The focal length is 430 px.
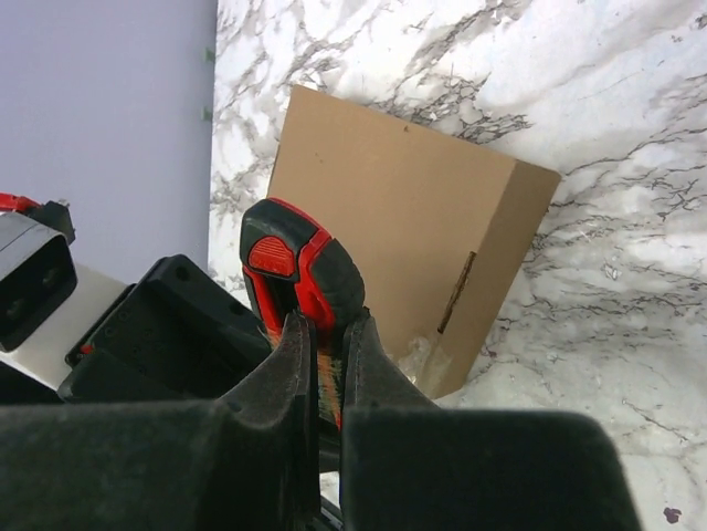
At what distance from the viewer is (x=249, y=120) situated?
617mm

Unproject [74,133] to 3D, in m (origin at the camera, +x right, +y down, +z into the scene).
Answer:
(-0.420, -0.201, 0.637)

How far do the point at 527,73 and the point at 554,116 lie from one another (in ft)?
0.133

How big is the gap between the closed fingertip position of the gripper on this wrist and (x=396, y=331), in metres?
0.175

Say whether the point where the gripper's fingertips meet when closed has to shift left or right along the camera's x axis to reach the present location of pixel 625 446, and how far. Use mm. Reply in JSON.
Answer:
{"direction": "right", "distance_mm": 25}

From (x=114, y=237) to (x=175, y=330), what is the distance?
0.547 meters

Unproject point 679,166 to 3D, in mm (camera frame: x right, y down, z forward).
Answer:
(183, -58, 242)

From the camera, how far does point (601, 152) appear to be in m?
0.272

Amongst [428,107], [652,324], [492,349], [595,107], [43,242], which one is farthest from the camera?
[428,107]

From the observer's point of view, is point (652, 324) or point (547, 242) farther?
point (547, 242)

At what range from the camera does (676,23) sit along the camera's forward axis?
24.3 cm

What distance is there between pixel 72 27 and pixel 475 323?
712mm

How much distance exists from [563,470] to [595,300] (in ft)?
0.923

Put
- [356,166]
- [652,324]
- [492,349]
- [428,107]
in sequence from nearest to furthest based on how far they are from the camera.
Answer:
[652,324] < [492,349] < [356,166] < [428,107]

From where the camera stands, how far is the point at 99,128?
658mm

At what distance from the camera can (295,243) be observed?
0.125m

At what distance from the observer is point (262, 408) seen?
2.83 inches

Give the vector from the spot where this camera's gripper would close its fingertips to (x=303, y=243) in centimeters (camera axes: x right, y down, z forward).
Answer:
(-1.0, -2.7, -2.4)

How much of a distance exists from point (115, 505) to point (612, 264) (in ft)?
0.974

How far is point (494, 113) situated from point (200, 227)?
58.5 centimetres

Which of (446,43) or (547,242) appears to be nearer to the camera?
(547,242)

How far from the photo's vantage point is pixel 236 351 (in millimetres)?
233

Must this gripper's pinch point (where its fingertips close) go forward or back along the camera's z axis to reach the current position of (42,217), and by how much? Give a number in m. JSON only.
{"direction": "forward", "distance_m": 0.025}

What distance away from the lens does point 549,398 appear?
29.7 centimetres

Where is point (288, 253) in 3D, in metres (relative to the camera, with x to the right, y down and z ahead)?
(-0.020, -0.004, 0.126)

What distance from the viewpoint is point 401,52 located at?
15.73 inches

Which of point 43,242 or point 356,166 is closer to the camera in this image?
point 43,242
